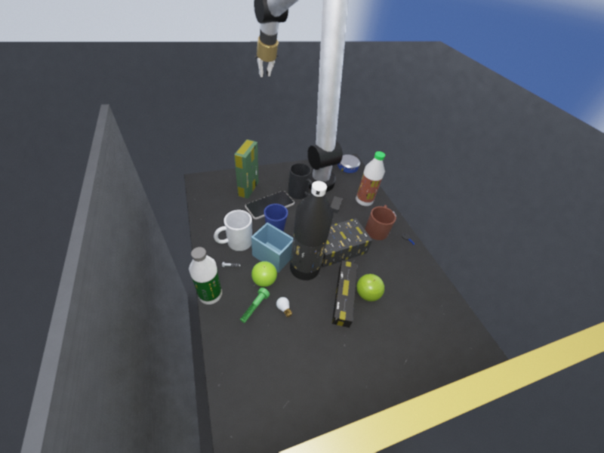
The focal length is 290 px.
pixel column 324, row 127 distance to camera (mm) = 924
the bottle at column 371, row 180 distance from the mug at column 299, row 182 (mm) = 240
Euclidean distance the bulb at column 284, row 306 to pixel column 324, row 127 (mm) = 562
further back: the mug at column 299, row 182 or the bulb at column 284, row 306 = mug
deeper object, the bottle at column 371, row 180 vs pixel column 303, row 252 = bottle at column 371, row 180
